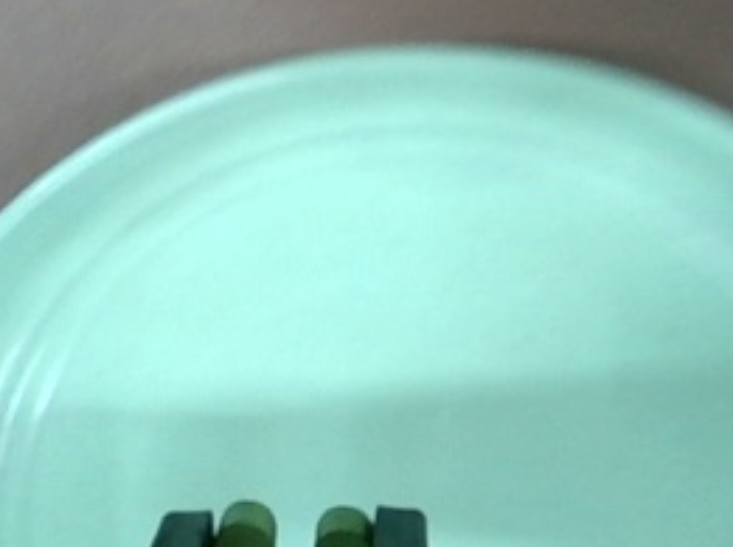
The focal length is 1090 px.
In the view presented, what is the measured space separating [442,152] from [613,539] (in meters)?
0.079

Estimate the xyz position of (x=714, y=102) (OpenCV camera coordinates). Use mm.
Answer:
(59, -29, 185)

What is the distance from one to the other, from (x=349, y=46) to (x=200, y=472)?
0.275ft

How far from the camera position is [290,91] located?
16.6cm

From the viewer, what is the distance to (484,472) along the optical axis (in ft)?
0.664

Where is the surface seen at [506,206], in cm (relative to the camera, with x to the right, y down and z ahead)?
(2.4, -1.2, 18.6)

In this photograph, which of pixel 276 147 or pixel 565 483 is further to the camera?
pixel 565 483

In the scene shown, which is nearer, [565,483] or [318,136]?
[318,136]

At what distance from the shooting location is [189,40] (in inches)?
7.48

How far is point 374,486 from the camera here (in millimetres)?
205

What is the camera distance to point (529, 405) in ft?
0.649

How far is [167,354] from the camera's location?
0.200m

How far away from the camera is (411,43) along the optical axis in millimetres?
187

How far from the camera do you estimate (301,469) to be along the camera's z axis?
20.5 centimetres

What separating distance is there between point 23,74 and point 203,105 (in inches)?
1.88

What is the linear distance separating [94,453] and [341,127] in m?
0.079

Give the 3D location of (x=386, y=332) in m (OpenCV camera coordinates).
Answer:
(0.003, 0.010, 0.196)

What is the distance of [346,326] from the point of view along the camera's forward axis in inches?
7.74

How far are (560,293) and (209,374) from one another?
0.065m

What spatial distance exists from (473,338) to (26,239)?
3.09 inches
